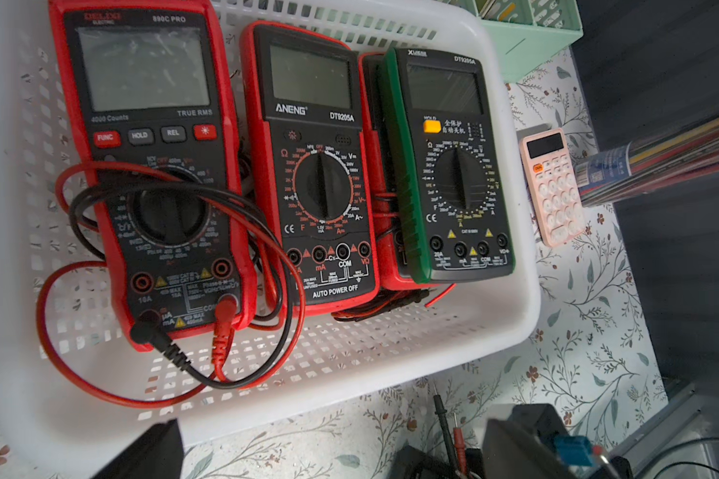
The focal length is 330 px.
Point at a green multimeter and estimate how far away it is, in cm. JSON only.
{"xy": [432, 85], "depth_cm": 24.8}
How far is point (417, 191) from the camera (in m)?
0.226
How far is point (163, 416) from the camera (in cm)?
16.4
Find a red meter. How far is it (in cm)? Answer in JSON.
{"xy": [301, 81], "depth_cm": 22.2}
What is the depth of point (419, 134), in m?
0.234
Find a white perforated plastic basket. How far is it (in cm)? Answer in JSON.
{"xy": [63, 428], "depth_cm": 15.1}
